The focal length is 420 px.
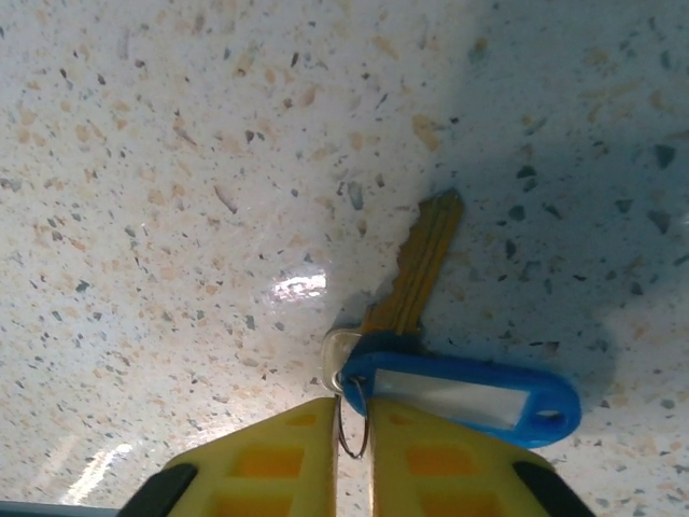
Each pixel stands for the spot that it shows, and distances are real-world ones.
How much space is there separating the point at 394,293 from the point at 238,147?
0.040 meters

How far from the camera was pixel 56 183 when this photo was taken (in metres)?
0.094

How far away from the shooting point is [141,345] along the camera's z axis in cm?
11.3

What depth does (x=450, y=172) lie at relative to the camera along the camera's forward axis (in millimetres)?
69

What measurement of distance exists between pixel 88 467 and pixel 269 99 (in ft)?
0.534

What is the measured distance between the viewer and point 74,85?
0.080 m

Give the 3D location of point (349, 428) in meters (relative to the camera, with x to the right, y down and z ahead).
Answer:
(0.001, 0.042, 0.106)

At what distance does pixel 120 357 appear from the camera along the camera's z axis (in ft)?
0.389

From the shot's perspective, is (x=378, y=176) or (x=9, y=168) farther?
(x=9, y=168)

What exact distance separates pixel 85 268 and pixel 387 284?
7.7cm

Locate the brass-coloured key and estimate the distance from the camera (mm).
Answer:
(418, 269), 78 mm

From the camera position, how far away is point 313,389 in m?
0.103

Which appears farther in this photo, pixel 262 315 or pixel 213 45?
pixel 262 315

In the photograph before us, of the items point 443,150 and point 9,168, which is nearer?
point 443,150

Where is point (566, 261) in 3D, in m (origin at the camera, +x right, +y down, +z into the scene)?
(0.037, 0.000, 0.070)

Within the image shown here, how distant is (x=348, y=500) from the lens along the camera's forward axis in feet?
0.400

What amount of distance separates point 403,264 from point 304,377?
0.041 metres

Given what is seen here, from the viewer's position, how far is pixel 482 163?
2.62 inches

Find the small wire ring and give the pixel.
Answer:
[351,431]
